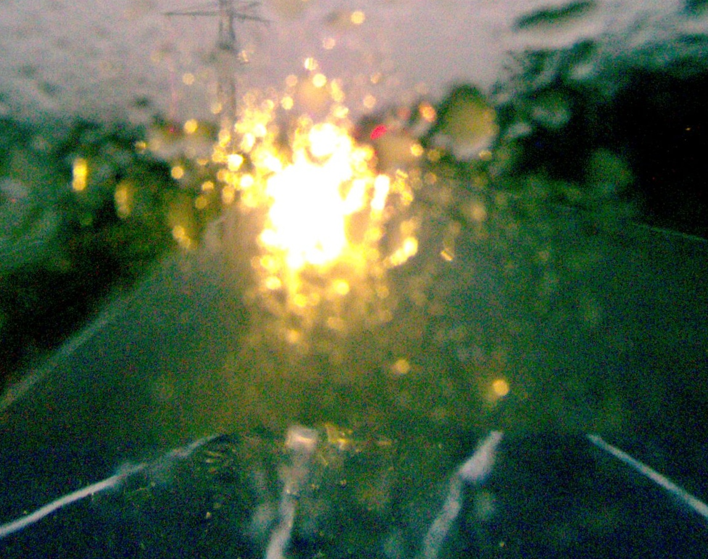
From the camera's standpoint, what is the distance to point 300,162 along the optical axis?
803 inches

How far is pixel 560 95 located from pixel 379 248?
1841 cm

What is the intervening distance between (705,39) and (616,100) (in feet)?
12.0

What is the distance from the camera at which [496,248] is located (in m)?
9.11

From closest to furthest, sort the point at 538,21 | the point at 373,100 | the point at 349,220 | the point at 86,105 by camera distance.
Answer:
the point at 349,220, the point at 86,105, the point at 538,21, the point at 373,100

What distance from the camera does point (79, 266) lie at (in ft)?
24.3

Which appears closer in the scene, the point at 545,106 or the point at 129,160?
the point at 129,160

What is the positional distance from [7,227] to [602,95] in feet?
100

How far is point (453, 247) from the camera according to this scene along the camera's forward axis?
9263 mm

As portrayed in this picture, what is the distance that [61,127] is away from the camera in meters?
14.0

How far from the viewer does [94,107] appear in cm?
1401

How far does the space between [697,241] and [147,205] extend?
14.1m

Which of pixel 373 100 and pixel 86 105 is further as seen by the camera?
pixel 373 100

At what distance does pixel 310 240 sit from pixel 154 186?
905cm

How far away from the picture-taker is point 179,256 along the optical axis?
29.0ft

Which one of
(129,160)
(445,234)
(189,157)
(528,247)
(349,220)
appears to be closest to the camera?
(528,247)

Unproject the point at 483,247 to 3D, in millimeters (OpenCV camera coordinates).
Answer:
(2011, -569, 9256)

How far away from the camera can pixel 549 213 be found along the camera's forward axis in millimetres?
13098

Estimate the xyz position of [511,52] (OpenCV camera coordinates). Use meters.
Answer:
(7.44, -10.73, 25.65)

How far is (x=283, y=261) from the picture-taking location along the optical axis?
8.24 metres

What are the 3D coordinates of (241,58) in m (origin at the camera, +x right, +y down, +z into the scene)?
(-14.68, -28.21, 67.64)

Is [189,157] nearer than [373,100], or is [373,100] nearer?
[189,157]

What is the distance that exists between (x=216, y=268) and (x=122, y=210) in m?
9.00
